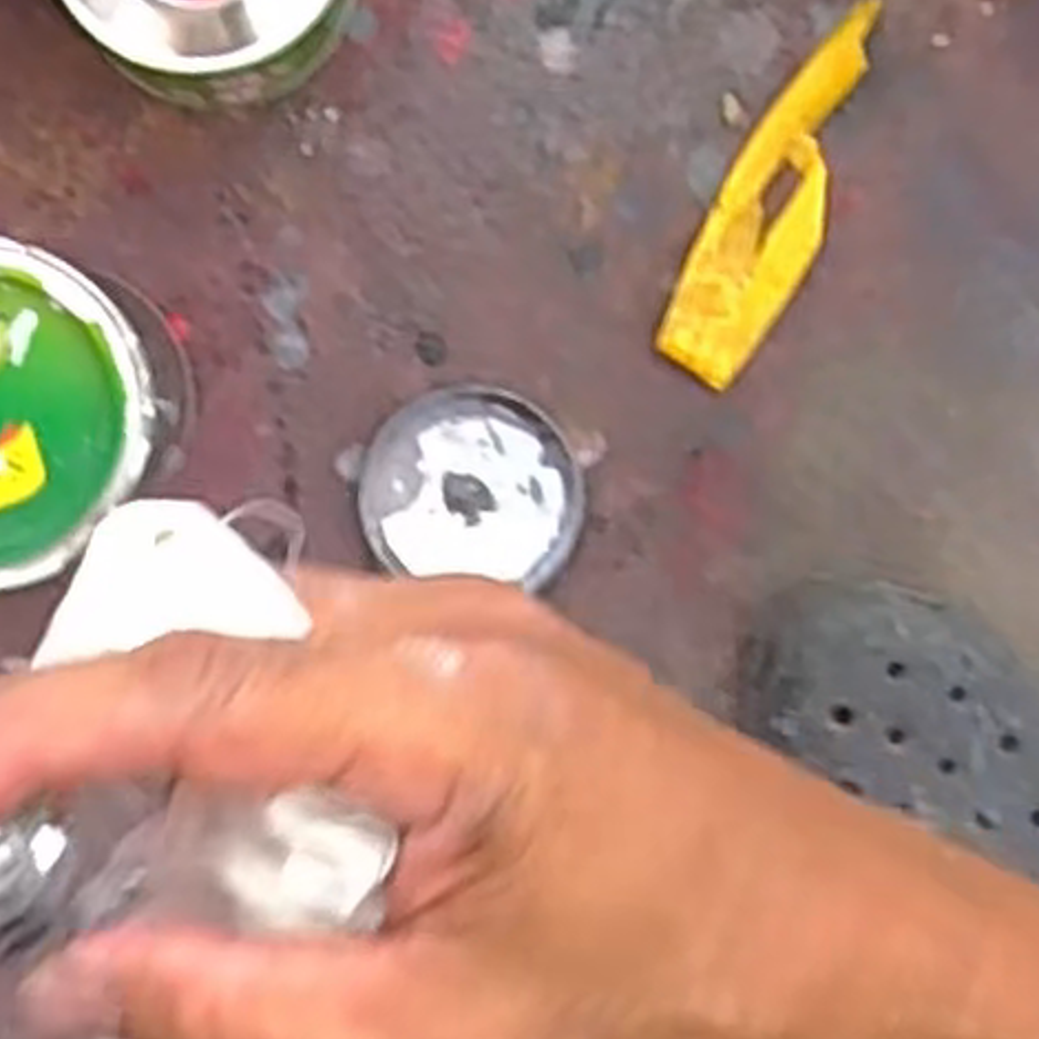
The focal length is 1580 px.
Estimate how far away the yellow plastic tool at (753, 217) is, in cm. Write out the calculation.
Edges: (878, 0), (688, 378)
True size across the line of sight ≈ 14.9 cm
Apparent size = √((878 − 688)² + (378 − 0)²) = 423 px
Distance from the camera = focal length × true size / apparent size = 1580 × 14.9 / 423 = 55.7 cm
